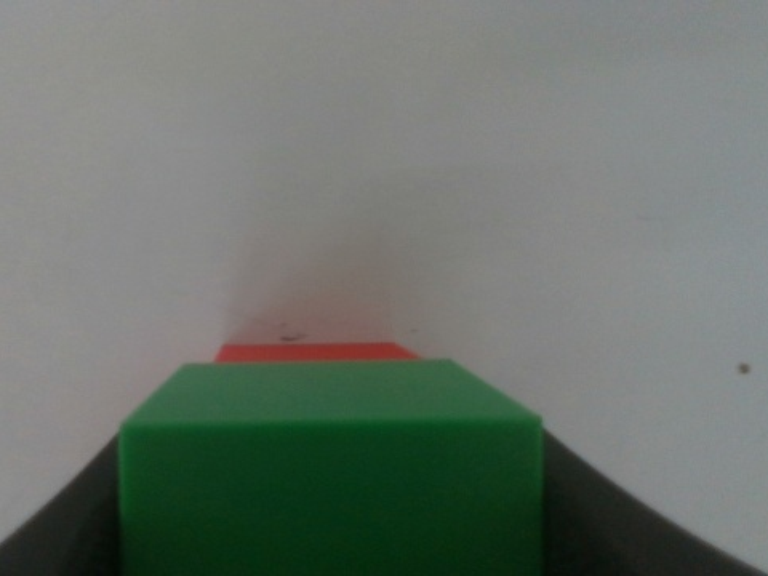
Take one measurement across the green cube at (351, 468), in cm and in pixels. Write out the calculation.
Actual size ~ 5.3 cm
Endpoints: (120, 468), (541, 468)
Size in the image = 541 - 120 = 421 px
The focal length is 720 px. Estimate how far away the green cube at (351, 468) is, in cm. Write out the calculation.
Distance from the camera = focal length * actual size / size in the image = 720 * 5.3 / 421 = 9.1 cm
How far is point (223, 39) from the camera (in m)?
0.19
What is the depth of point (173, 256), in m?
0.19
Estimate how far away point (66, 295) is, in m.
0.19
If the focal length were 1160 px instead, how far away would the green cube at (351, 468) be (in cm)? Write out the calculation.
Distance from the camera = focal length * actual size / size in the image = 1160 * 5.3 / 421 = 14.6 cm
